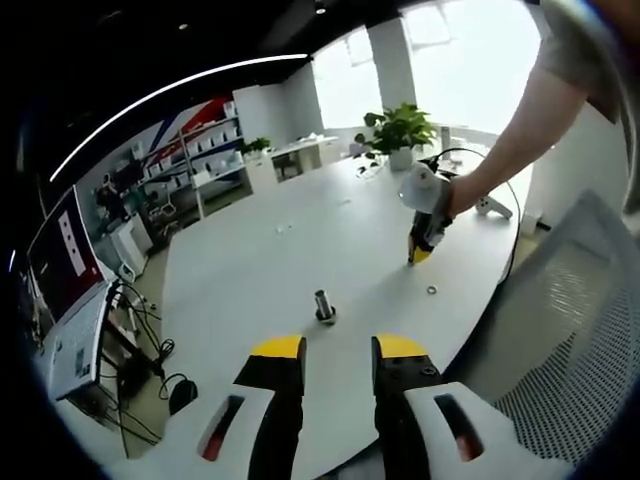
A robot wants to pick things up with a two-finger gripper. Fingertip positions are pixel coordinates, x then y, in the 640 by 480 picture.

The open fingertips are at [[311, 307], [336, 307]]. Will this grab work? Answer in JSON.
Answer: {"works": true}

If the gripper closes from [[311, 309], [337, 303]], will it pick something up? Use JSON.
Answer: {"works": true}

